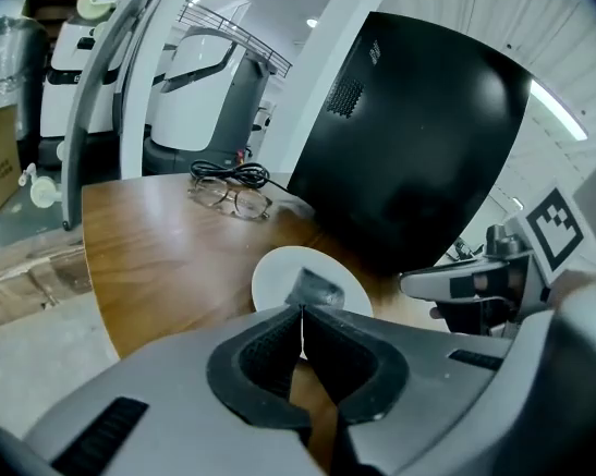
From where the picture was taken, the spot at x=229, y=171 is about 36.7 cm away.
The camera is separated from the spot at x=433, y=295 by 12.9 cm.
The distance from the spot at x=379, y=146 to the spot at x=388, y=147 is 1.7 cm.
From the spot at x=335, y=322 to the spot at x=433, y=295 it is 12.3 cm.
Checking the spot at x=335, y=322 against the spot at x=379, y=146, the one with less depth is the spot at x=335, y=322.
